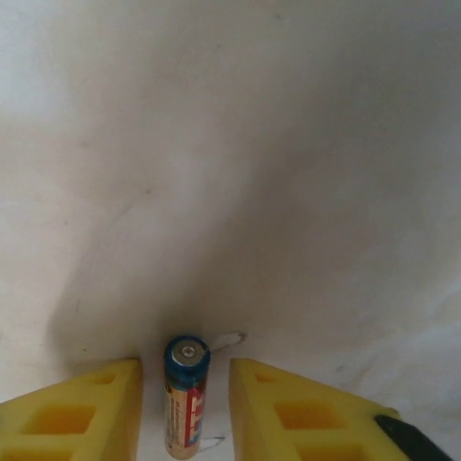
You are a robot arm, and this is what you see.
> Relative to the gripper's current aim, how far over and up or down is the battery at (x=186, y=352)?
right: 0.000 m; up: 0.013 m
